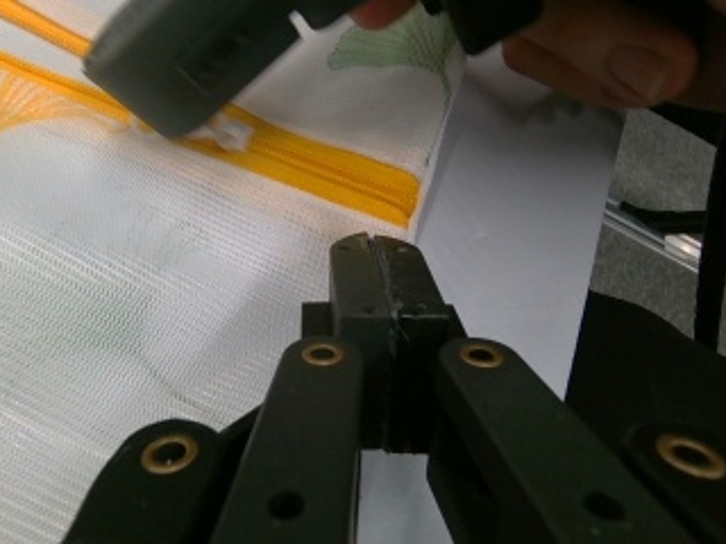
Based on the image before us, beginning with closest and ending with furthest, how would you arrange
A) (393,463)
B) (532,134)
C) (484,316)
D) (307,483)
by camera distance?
(307,483)
(393,463)
(484,316)
(532,134)

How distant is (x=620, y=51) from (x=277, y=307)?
0.096 meters

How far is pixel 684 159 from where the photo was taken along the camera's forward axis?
3.775ft

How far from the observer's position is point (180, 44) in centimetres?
9.1

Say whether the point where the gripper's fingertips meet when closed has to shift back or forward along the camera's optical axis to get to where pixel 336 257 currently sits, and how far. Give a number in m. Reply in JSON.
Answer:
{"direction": "back", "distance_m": 0.023}

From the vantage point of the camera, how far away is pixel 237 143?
0.390ft

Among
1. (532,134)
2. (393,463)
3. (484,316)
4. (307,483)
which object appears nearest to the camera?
(307,483)

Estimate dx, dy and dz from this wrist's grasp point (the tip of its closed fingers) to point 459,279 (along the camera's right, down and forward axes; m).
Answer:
(0.023, -0.006, 0.008)

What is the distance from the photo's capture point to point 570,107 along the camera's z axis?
0.540 feet

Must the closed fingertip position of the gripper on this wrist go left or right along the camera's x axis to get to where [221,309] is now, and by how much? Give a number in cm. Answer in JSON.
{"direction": "left", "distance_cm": 3.0}

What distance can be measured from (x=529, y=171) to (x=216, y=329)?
100 mm

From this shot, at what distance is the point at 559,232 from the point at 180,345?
103 mm

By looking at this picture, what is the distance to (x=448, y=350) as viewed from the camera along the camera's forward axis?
7.3 cm

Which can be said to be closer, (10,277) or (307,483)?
(307,483)

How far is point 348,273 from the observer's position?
0.282 ft

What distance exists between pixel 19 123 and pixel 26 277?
4.0cm

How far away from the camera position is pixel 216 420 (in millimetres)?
91

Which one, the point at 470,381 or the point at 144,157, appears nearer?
the point at 470,381

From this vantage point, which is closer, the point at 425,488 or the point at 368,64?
the point at 425,488

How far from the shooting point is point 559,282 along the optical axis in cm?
13.1

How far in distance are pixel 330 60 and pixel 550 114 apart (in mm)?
72

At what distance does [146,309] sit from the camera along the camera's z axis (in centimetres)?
9.6

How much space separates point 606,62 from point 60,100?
0.424ft

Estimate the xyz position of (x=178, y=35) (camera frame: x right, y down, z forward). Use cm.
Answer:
(-3.5, -4.5, 9.0)

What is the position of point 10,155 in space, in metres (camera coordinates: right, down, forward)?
(-0.077, -0.026, 0.101)

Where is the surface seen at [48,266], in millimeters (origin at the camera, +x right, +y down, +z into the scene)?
(-63, -1, 94)

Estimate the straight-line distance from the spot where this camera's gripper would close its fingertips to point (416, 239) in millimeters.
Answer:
23
